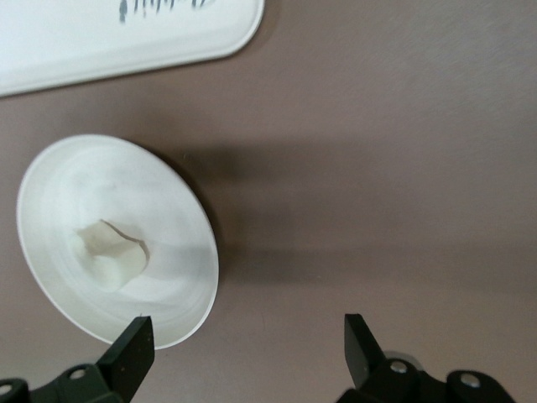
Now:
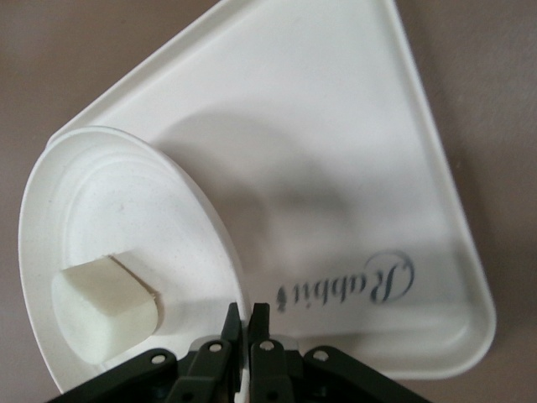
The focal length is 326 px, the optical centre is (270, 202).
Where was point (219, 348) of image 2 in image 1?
on the gripper
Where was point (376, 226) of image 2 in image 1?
out of view
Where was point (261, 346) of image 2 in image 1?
on the gripper
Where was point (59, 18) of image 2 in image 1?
out of view
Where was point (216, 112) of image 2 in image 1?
out of view
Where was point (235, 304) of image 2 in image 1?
on the gripper
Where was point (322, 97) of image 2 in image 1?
out of view
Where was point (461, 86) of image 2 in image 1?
out of view
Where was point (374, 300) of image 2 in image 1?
[193, 7]
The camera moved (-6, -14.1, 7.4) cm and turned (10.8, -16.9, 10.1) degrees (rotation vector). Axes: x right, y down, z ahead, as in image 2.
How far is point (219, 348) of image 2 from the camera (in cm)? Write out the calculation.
In image 1: it moves with the camera, so can't triangulate
Estimated depth: about 11.7 cm
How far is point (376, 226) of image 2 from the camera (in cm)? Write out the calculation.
In image 1: out of view, so can't triangulate
Estimated depth: about 17.4 cm
